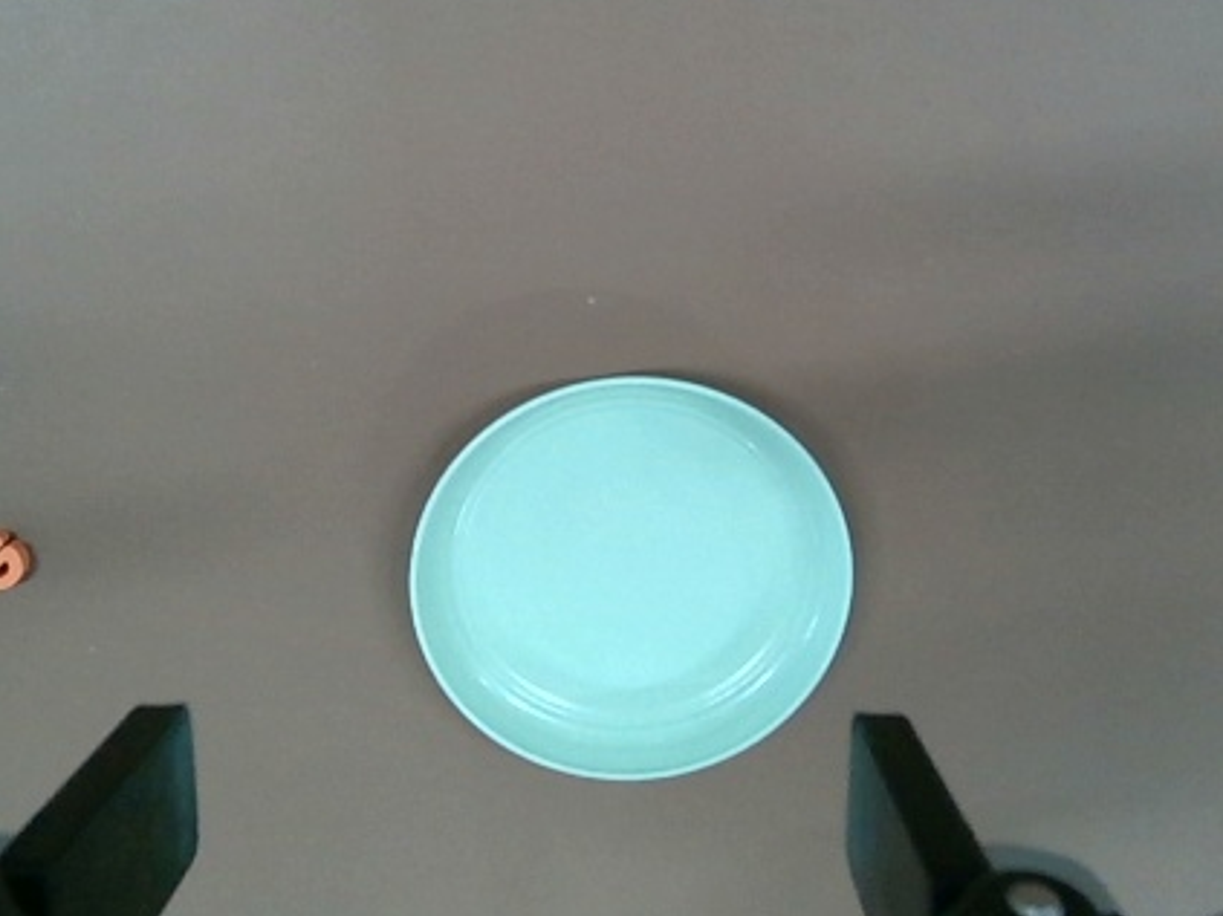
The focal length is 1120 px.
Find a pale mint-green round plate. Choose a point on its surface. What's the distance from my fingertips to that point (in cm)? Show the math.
Where the fingertips would meet: pixel (531, 738), depth: about 16.4 cm
Pale mint-green round plate: pixel (634, 570), depth: about 52.0 cm
Ahead = object depth - fingertip depth = 52.0 - 16.4 = 35.6 cm
Right of the fingertips: about 2.4 cm
Down from the fingertips: about 5.1 cm
Total distance = sqrt(ahead^2 + right^2 + down^2) = sqrt(35.6^2 + 2.4^2 + 5.1^2) = 36.0 cm
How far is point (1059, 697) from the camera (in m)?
0.544
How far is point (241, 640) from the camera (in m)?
0.528
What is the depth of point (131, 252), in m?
0.481
